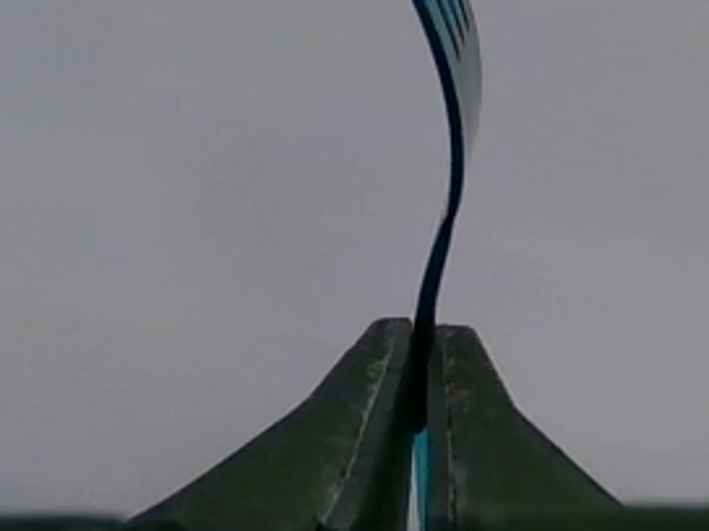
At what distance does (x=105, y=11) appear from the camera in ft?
0.778

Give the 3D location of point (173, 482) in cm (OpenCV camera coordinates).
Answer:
(-6.5, 7.8, 38.0)

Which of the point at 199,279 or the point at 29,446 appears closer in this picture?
the point at 199,279

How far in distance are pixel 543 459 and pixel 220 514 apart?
0.098 feet

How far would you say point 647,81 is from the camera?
268mm

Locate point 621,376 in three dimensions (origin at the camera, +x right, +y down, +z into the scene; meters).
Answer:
(0.098, 0.041, 0.367)

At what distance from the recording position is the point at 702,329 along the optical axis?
35.2cm

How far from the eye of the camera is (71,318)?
0.310 meters

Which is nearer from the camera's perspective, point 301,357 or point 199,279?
point 199,279

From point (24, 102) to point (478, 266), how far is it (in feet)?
0.454

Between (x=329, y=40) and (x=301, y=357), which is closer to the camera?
(x=329, y=40)

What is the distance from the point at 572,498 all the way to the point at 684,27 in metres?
0.204

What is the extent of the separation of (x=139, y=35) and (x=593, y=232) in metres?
0.147

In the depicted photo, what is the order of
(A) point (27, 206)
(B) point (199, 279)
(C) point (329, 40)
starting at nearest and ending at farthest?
1. (C) point (329, 40)
2. (A) point (27, 206)
3. (B) point (199, 279)

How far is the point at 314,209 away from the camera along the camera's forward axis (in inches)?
11.38

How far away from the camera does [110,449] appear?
36.0 cm

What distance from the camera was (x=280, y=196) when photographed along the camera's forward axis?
11.19 inches

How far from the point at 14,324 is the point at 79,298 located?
2.2 cm

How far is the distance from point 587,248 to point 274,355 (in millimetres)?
106

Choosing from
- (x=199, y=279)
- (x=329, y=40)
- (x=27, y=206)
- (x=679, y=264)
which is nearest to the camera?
(x=329, y=40)

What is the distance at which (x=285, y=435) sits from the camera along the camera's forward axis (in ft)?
0.332

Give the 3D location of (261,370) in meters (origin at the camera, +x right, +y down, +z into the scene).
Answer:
(-0.029, 0.034, 0.339)

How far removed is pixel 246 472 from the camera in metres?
0.092
